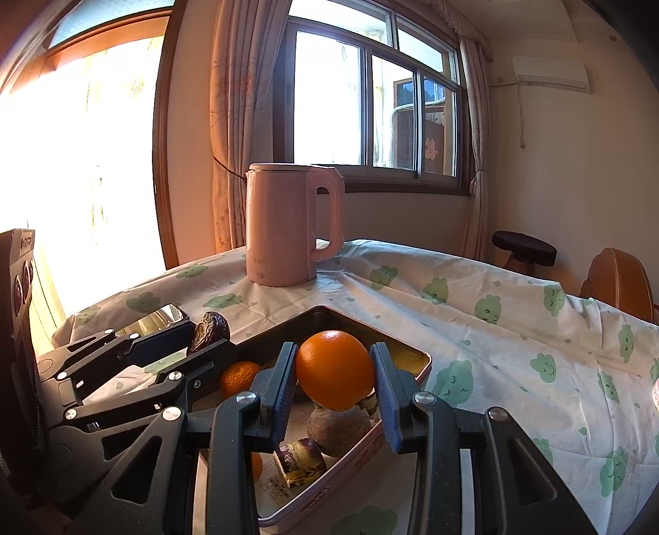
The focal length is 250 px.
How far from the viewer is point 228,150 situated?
824 mm

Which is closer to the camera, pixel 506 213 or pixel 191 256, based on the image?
pixel 191 256

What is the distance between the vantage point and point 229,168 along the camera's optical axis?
0.859 m

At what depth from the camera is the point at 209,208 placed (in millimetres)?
947

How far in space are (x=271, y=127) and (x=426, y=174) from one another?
126.4 centimetres

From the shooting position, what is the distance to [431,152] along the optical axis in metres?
1.742

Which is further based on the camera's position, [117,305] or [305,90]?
[305,90]

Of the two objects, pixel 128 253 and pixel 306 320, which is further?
pixel 128 253

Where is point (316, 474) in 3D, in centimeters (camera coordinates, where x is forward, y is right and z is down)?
(13.4, -1.1, 12.8)

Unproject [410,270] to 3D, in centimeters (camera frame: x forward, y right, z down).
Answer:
(42.3, 13.4, -2.2)

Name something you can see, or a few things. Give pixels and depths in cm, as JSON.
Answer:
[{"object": "tin", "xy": [405, 356], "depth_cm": 23.6}, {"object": "cut purple fruit", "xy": [298, 457], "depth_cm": 13.7}, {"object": "brown round fruit", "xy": [337, 426], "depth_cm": 15.4}]

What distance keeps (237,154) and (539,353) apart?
1074mm

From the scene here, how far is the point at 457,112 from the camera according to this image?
1.667 metres

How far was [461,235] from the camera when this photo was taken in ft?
6.853

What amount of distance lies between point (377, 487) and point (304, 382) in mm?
119

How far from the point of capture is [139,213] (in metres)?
0.816

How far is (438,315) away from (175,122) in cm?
113.2

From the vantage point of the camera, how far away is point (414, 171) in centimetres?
166.3
